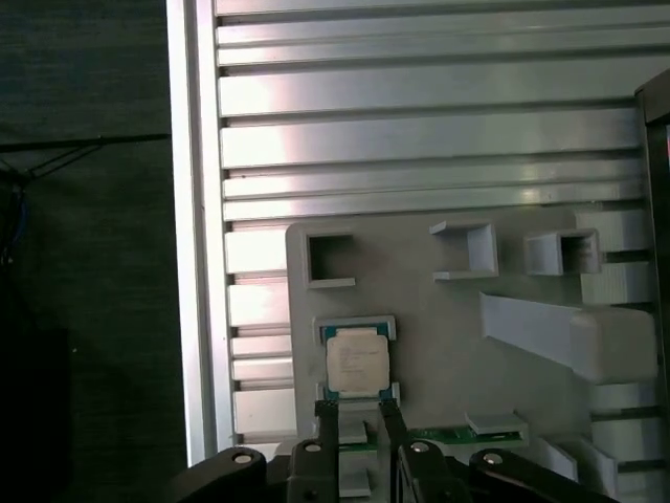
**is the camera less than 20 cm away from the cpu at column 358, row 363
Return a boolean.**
False

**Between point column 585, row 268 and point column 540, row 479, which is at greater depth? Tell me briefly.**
Point column 585, row 268, I'd say.

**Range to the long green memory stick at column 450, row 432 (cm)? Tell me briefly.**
Looks like 29.5 cm.

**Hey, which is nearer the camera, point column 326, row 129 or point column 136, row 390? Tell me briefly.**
That would be point column 326, row 129.

